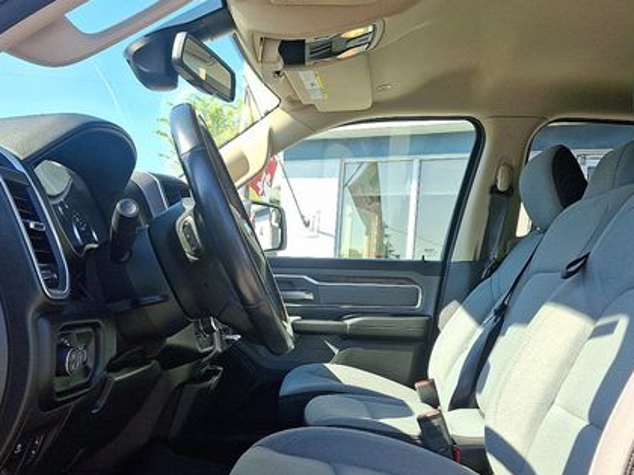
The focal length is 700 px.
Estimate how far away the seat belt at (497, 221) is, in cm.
217.0
